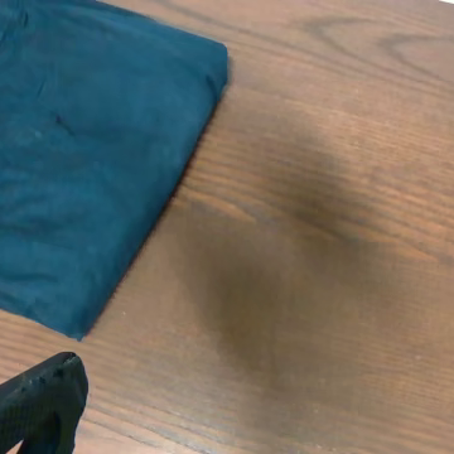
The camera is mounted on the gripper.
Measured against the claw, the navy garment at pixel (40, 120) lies left.
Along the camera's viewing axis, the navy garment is 12.9 inches out.
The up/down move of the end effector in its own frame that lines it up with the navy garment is 0.2 inches up.
